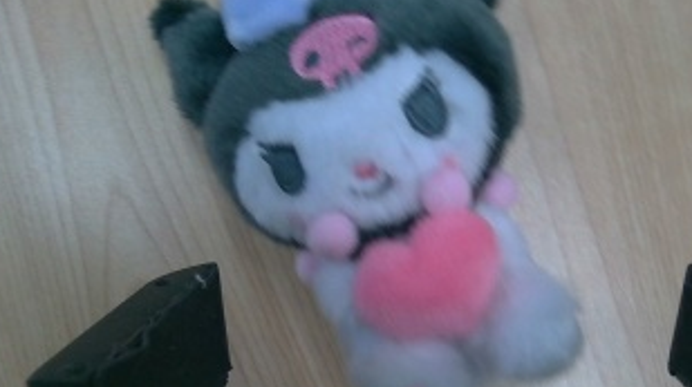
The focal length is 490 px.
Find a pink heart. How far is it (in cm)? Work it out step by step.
Location: (426, 278)
Edges: (359, 275), (498, 275)
Apparent size = 498 - 359 = 139 px
Actual size ~ 2.7 cm
Distance = focal length * actual size / apparent size = 490 * 2.7 / 139 = 9.5 cm
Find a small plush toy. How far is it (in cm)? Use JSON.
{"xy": [348, 92], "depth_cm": 9.8}
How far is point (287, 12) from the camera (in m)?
0.103
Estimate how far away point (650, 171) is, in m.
0.148
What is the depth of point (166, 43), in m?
0.124
